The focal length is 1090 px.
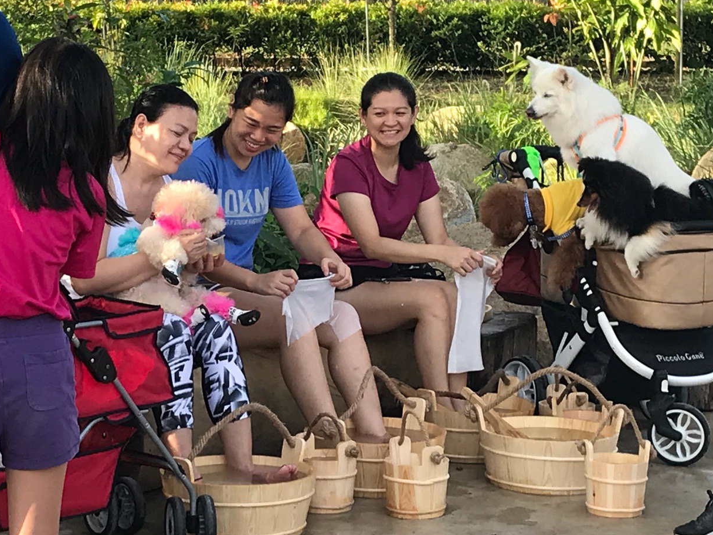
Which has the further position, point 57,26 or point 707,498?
point 57,26

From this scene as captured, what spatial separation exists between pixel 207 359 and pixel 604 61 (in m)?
11.5

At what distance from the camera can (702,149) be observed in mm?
8750

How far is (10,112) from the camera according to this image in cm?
253

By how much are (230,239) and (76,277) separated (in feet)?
5.40

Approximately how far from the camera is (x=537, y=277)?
5170 millimetres

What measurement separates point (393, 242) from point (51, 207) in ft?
7.59

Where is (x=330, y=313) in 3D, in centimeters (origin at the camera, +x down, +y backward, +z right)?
(18, -425, -10)

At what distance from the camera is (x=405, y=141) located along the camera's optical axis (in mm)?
4934

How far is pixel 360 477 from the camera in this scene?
408 cm

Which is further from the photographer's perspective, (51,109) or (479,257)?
(479,257)

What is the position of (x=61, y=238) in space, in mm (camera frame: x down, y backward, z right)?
(-68, -2552, -689)

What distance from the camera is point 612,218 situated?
4556 mm

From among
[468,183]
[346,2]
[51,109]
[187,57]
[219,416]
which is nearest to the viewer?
[51,109]

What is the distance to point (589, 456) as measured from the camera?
152 inches

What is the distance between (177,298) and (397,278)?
4.54 ft

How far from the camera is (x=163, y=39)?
43.1 feet

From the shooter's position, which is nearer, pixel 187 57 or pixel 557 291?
pixel 557 291

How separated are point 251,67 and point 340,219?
13.8 metres

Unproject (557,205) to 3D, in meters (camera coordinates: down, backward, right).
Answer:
(-0.28, -4.84, 0.89)

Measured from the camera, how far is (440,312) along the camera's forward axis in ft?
15.2

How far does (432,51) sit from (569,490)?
15255 millimetres

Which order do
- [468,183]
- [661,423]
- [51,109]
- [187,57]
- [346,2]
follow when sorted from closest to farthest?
[51,109] → [661,423] → [468,183] → [187,57] → [346,2]
